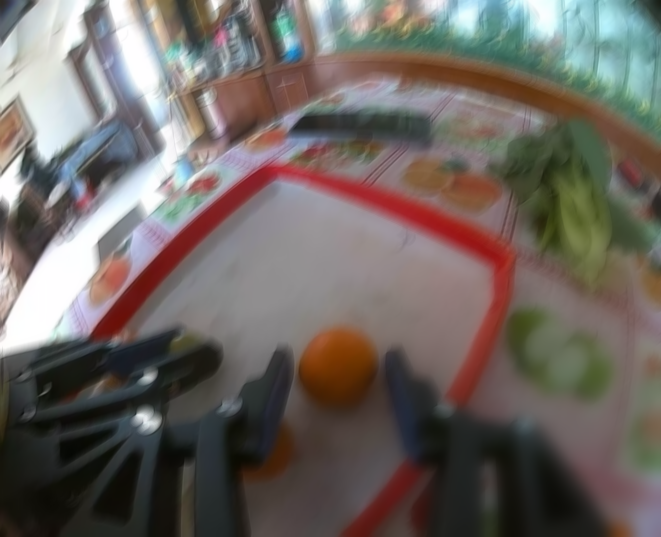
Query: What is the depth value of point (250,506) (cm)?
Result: 9.2 cm.
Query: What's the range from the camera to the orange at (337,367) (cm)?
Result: 10.5 cm.
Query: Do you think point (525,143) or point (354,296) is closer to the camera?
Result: Point (354,296).
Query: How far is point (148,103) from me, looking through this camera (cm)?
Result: 290.2 cm.
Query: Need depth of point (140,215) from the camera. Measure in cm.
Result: 85.4 cm.
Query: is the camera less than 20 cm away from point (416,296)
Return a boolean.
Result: True
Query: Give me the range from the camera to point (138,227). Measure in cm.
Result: 24.4 cm.
